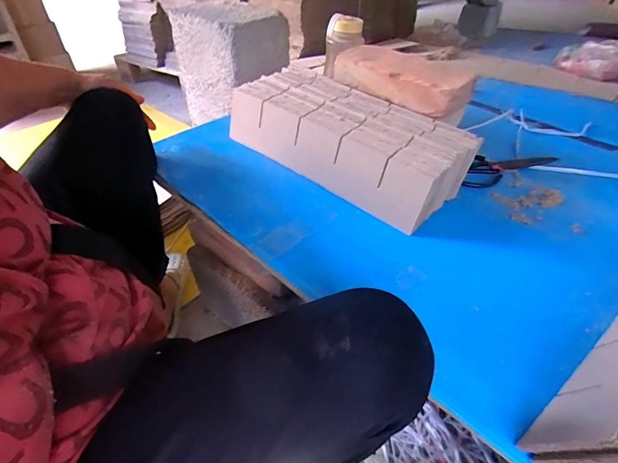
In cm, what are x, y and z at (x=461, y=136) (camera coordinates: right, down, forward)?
(24.8, -15.4, 59.9)

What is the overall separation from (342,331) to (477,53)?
130.8 centimetres

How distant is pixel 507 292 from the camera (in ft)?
1.562

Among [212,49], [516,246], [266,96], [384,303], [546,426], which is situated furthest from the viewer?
[212,49]

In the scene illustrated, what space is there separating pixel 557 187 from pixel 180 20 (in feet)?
2.891

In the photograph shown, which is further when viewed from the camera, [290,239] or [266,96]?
[266,96]

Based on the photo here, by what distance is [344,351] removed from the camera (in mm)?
241

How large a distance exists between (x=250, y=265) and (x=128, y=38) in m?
1.623

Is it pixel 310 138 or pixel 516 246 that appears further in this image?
pixel 310 138

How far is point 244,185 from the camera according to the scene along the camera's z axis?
0.643m

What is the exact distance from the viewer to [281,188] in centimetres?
64.2

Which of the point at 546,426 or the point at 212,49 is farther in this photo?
the point at 212,49

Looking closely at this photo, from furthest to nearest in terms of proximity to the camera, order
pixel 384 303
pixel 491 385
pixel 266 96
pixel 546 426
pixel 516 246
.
pixel 266 96 → pixel 516 246 → pixel 491 385 → pixel 546 426 → pixel 384 303

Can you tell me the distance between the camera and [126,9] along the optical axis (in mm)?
1634

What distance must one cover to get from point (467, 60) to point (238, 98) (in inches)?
32.46

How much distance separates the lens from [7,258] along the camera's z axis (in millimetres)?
240

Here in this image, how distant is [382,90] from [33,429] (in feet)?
2.165

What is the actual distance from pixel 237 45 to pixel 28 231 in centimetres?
69.7

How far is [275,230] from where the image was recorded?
0.556 meters

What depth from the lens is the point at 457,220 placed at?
597 mm

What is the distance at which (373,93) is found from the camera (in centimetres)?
68.8

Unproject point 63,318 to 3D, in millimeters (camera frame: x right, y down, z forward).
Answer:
(-189, 67, 284)

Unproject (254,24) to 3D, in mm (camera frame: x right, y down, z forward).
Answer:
(-122, -465, 825)
